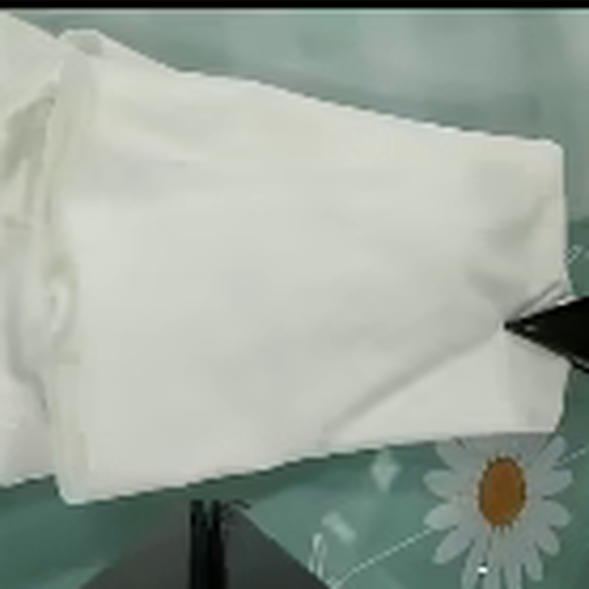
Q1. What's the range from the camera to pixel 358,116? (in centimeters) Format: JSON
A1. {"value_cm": 49.1}

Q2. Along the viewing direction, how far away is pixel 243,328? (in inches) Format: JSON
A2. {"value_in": 17.7}

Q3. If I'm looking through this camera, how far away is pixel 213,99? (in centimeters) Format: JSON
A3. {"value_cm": 44.6}

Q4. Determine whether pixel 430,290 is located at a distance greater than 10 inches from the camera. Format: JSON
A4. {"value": true}

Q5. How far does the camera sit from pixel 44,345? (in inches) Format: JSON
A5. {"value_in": 16.0}

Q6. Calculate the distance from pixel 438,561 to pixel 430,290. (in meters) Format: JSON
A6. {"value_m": 0.148}

